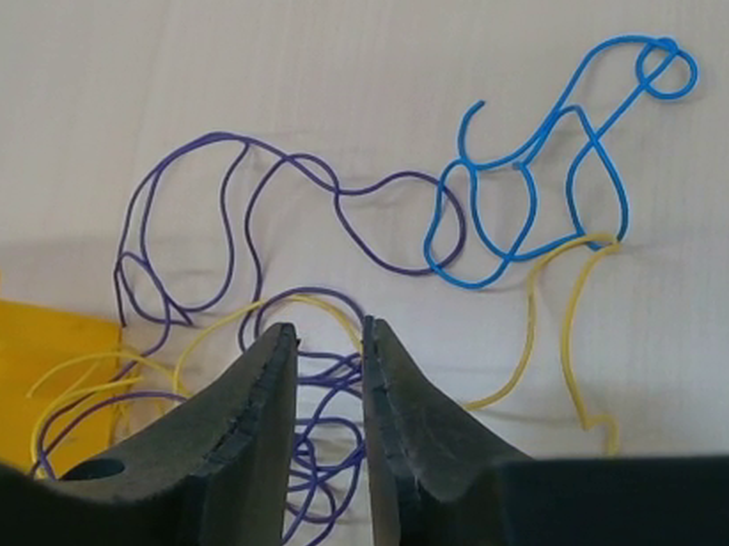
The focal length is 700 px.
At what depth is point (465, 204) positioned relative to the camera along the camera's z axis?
0.255 metres

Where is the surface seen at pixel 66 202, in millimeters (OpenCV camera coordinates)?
(-147, -35, 341)

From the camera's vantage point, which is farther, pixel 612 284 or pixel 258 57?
pixel 258 57

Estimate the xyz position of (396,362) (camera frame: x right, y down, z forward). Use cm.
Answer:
(0.5, 1.5, 11.6)

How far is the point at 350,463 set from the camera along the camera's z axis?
25.2cm

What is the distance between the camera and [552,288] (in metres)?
0.236

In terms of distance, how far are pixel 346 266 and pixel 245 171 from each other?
68 mm

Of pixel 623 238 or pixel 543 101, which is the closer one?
pixel 623 238

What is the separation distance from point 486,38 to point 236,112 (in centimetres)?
11.4

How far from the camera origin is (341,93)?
0.946ft

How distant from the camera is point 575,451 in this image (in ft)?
0.730

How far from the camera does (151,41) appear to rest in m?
0.342

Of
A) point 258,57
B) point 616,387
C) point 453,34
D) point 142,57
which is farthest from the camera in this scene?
point 142,57

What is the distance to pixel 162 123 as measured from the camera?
326mm

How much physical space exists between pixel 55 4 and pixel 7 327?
0.218 metres

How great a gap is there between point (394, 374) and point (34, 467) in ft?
0.666

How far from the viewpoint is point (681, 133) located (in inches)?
9.03
